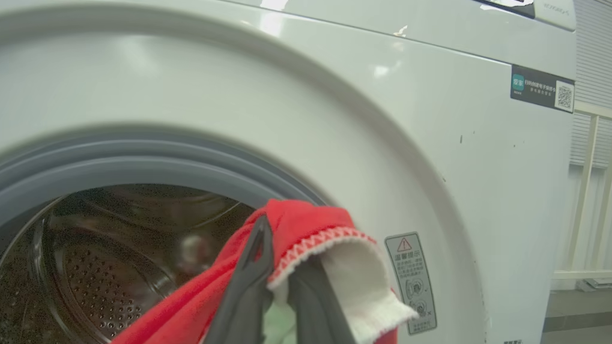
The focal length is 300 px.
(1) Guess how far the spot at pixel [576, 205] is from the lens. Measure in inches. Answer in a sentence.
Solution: The camera sees the spot at pixel [576, 205] at a depth of 49.4 in.
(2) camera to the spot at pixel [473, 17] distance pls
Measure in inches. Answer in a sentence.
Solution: The photo places the spot at pixel [473, 17] at a depth of 7.6 in.
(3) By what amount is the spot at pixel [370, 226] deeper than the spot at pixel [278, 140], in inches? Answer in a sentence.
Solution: Compared with the spot at pixel [278, 140], the spot at pixel [370, 226] is farther from the lens by 1.0 in.
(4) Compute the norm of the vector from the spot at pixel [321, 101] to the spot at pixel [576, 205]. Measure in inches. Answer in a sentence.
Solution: The straight-line distance between the spot at pixel [321, 101] and the spot at pixel [576, 205] is 60.5 in.
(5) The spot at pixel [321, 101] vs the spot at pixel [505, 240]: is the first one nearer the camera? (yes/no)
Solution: Yes
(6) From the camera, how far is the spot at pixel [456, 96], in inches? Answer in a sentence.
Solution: Relative to the camera, the spot at pixel [456, 96] sits at a depth of 7.5 in.
